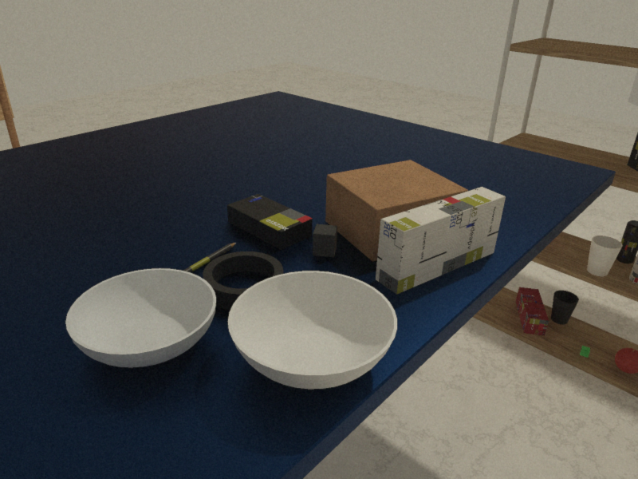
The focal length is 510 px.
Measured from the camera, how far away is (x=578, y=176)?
1.00m

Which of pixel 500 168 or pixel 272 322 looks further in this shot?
pixel 500 168

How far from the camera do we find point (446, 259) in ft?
2.20

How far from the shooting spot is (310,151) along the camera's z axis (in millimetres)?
1102

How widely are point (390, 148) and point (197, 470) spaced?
0.85m

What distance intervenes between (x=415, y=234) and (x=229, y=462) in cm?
32.5

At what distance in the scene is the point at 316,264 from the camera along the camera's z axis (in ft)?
2.28

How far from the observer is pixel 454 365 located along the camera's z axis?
1.71m

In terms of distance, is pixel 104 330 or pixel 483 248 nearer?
pixel 104 330

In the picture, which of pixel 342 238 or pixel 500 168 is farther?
pixel 500 168

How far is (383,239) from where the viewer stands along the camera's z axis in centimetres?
62.9

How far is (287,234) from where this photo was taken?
72.3cm

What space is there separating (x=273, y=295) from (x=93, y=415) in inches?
8.21

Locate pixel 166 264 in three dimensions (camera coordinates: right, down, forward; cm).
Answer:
(-20.4, 3.4, 68.6)

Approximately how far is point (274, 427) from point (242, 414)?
0.108ft

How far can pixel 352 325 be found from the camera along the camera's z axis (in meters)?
0.56

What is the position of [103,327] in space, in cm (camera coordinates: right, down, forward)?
(-23.1, 9.4, 55.1)
